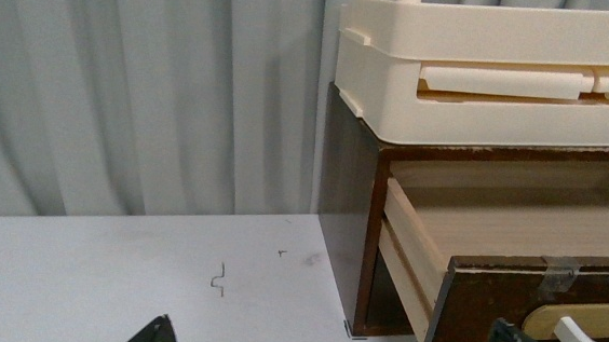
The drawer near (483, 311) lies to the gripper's right.
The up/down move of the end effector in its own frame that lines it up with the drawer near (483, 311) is 10.2 cm down.
